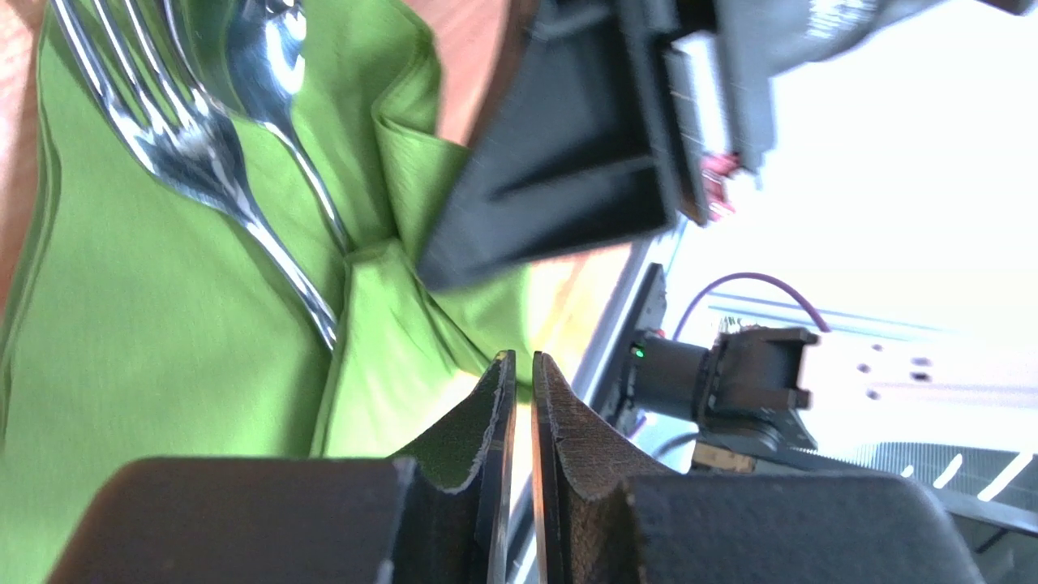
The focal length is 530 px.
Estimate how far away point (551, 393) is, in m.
0.109
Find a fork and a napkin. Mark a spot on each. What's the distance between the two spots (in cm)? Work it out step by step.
Fork: at (185, 147), depth: about 11.8 cm
Napkin: at (167, 359), depth: about 12.2 cm
Offset across the image: about 4.9 cm
Depth offset = 12.2 - 11.8 = 0.4 cm
Straight-line distance = sqrt(offset across the image^2 + depth offset^2) = sqrt(4.9^2 + 0.4^2) = 4.9 cm
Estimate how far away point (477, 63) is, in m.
0.210
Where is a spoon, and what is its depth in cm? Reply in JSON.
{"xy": [239, 37], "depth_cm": 12.4}
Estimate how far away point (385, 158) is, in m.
0.155
